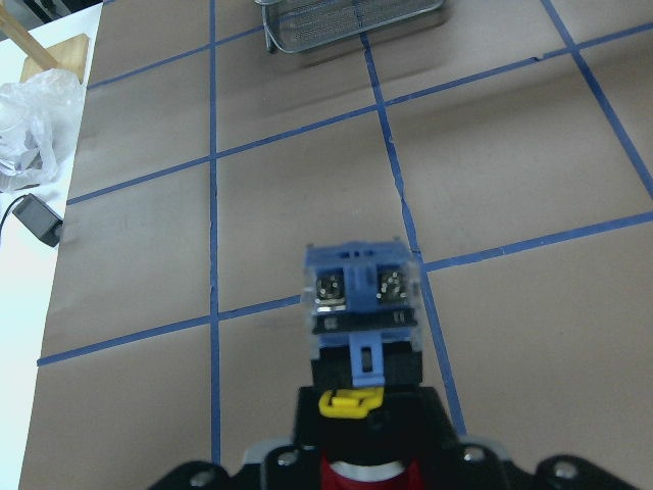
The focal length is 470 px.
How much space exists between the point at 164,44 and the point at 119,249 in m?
0.391

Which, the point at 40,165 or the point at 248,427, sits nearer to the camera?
the point at 248,427

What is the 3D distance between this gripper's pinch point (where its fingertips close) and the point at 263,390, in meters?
0.351

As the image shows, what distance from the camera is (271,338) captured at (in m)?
0.512

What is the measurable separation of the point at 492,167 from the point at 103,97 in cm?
63.7

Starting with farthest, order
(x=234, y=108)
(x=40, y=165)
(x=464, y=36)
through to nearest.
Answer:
(x=40, y=165) → (x=234, y=108) → (x=464, y=36)

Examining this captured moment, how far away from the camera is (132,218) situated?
64.7cm

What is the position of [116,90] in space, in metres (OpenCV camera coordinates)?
(-0.357, -0.256, 0.785)

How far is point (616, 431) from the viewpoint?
38.9 centimetres

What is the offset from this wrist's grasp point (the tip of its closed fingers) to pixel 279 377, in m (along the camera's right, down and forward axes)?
(-0.066, 0.080, 0.330)

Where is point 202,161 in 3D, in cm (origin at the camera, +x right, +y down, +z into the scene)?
(-17.9, -11.5, 65.9)

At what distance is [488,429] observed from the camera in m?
0.415

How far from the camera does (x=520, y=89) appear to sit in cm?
56.7

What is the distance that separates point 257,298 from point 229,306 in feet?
0.117

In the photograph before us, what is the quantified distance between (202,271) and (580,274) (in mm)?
415

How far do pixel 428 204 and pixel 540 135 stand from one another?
149 millimetres

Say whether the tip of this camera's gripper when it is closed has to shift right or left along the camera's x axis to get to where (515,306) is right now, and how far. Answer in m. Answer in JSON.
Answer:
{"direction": "right", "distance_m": 0.167}

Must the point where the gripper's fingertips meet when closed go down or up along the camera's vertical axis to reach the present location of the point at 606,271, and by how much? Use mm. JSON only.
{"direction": "up", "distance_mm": 33}

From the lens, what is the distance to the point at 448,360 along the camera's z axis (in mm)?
450

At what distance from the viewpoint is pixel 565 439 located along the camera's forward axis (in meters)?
0.396

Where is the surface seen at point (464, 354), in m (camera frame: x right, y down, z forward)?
(0.127, 0.105, 0.449)

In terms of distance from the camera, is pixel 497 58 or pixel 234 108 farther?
pixel 234 108

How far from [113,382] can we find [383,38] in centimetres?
57.0

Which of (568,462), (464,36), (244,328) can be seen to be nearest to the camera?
(568,462)

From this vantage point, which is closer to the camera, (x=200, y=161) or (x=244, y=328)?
(x=244, y=328)

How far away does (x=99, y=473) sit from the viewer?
498 mm

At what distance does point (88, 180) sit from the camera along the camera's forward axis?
706mm
